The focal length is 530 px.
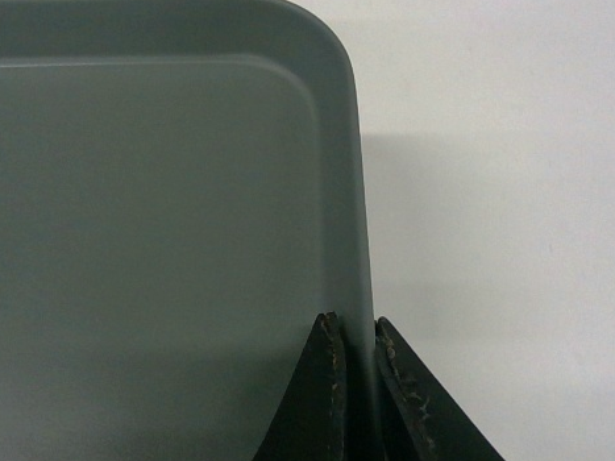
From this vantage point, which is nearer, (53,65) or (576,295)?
(53,65)

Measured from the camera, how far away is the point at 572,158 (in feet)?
0.667

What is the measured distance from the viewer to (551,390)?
0.527ft

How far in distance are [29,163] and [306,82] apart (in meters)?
0.074

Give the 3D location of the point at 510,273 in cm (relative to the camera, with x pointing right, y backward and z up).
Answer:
(6.8, -17.8, -1.4)

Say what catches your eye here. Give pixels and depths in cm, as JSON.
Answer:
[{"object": "tray", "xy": [108, 256], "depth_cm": 11.8}]

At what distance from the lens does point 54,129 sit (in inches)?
5.32

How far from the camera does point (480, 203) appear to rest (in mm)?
192

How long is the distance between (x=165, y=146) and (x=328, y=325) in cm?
6.9

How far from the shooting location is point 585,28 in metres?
0.245

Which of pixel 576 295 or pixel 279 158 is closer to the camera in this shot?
pixel 279 158

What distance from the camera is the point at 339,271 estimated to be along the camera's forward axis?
10.9 cm

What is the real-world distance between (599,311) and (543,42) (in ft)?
0.436

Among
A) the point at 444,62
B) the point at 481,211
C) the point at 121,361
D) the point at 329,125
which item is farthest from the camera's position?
the point at 444,62

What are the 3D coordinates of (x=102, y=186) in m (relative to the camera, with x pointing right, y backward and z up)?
(-0.050, -0.126, 0.011)

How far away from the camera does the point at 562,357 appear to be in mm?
165

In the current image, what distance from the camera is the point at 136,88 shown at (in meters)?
0.142

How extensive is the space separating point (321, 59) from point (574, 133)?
0.128 metres
